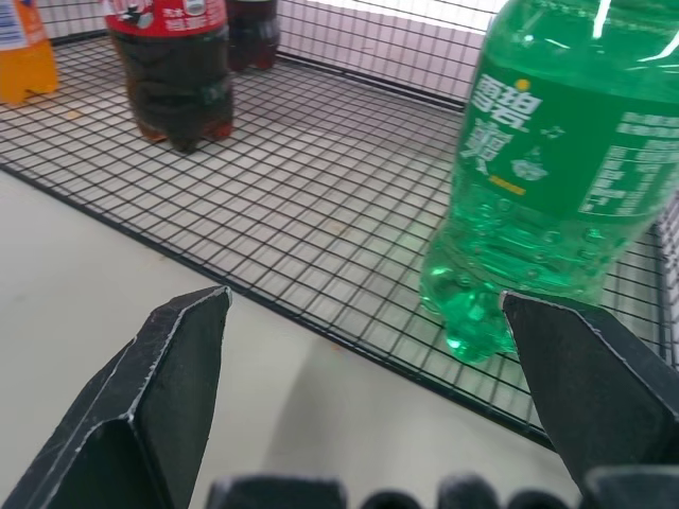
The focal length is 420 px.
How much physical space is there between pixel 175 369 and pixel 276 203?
0.569 feet

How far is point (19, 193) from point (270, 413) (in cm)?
18.3

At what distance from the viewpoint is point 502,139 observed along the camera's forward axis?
12.0 centimetres

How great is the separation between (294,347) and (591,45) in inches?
5.12

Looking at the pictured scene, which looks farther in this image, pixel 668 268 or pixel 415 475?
pixel 668 268

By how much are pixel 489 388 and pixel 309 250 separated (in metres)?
0.101

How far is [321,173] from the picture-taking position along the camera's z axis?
0.859 ft

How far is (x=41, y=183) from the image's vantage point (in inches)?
8.76

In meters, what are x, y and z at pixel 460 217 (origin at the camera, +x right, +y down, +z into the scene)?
(0.045, -0.014, 0.148)

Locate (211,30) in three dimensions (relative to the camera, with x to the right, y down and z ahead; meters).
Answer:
(-0.067, -0.123, 0.222)

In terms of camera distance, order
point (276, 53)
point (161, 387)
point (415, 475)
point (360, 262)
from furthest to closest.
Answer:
point (276, 53), point (360, 262), point (415, 475), point (161, 387)

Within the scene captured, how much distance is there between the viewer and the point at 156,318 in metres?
0.073

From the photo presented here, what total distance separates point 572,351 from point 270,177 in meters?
0.205

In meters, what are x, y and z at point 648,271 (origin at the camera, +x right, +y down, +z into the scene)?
(0.164, 0.008, 0.215)

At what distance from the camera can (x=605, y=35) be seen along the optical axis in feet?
0.319

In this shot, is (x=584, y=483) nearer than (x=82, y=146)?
Yes

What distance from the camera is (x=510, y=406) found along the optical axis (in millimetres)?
148

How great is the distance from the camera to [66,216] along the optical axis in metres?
0.204

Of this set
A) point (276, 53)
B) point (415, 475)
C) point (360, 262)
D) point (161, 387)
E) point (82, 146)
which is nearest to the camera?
point (161, 387)

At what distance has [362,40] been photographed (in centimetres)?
39.1

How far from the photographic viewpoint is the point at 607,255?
125 mm

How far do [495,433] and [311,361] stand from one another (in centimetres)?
6.8

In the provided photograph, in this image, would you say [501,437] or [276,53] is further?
[276,53]
